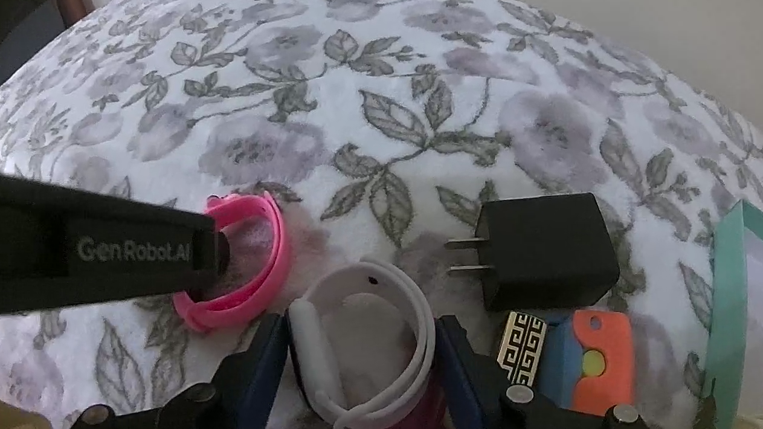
### Left or right: which way does the white smartwatch travel to reach the black plug adapter in this shot?
right

### Measured against the black plug adapter, does the pink watch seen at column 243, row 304 sit left or right in the frame?
left

### Is the white smartwatch narrower than 0.09 m or not? Reply YES or NO.
YES

